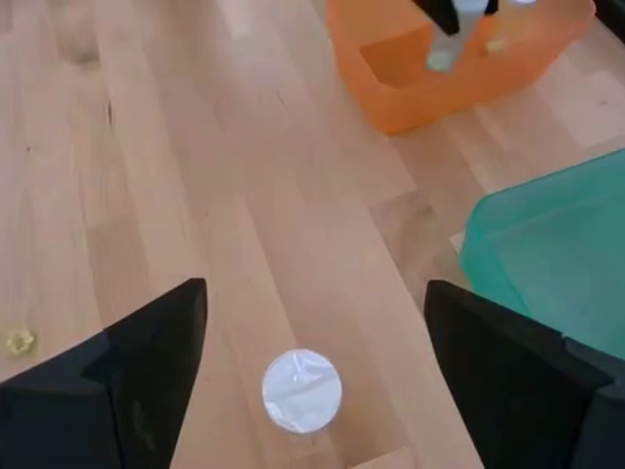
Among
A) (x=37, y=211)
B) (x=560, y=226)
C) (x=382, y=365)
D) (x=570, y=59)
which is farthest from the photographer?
(x=570, y=59)

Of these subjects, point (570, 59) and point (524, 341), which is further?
point (570, 59)

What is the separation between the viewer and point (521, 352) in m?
0.075

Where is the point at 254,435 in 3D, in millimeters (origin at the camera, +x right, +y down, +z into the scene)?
(-41, 140, 292)

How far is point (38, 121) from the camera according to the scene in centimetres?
42.0

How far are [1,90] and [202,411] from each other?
42.0 cm

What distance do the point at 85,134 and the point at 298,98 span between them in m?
0.219

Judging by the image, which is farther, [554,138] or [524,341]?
[554,138]

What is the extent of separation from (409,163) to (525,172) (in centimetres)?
9.6

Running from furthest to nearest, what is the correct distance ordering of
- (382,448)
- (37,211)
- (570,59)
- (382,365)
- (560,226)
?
(570,59)
(37,211)
(560,226)
(382,365)
(382,448)

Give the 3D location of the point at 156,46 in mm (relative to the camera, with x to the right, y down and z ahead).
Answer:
(-175, -211, 459)

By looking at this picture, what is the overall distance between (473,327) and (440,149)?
0.323m

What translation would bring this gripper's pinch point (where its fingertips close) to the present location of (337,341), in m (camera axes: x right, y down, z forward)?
(0.017, 0.062, 0.208)

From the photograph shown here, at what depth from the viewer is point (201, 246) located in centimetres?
35.4

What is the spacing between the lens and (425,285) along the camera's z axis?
13.19 inches

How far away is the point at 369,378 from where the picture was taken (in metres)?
0.307

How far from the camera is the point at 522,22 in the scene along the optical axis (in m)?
0.383

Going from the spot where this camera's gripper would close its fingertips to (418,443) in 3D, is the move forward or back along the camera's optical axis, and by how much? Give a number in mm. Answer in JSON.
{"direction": "forward", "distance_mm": 179}

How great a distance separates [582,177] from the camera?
31.3 centimetres

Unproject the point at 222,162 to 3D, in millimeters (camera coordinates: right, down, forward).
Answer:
(-85, -67, 390)

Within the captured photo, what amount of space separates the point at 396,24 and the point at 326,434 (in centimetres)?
38.0

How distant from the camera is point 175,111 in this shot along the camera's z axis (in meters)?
0.417

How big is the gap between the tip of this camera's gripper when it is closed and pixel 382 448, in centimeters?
22.2

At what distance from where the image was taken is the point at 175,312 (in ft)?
0.286

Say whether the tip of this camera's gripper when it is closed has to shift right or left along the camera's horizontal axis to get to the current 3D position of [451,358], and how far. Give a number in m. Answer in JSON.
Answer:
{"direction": "right", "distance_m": 0.030}

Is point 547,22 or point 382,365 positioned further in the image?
point 547,22

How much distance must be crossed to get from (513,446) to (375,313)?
0.249 metres
